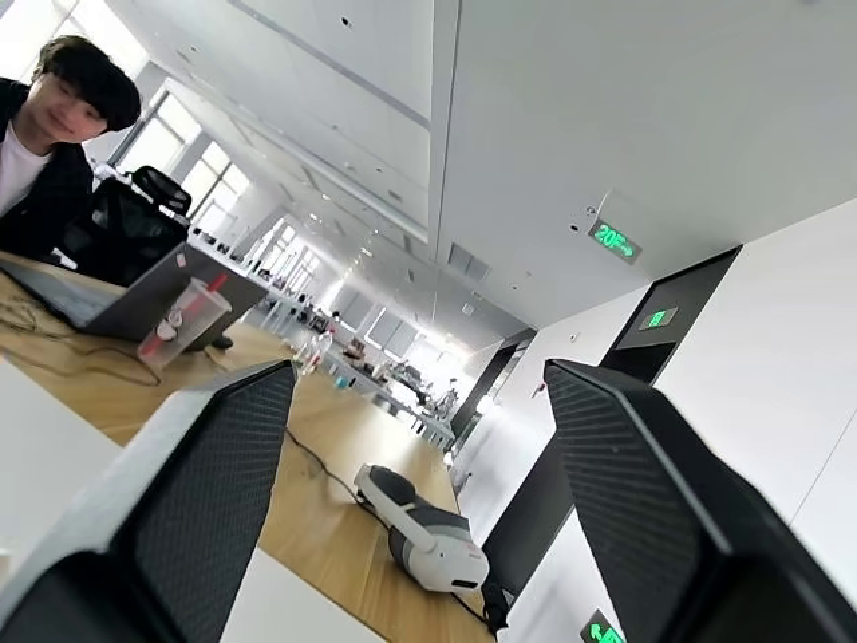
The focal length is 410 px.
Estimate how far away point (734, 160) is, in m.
1.793
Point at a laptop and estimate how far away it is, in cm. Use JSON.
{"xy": [126, 315], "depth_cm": 73.1}
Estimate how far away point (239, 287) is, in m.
0.863
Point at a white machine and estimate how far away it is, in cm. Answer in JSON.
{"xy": [430, 541], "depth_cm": 60.6}
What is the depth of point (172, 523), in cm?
5.8
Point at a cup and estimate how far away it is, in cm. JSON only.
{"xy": [197, 307], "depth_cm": 76.5}
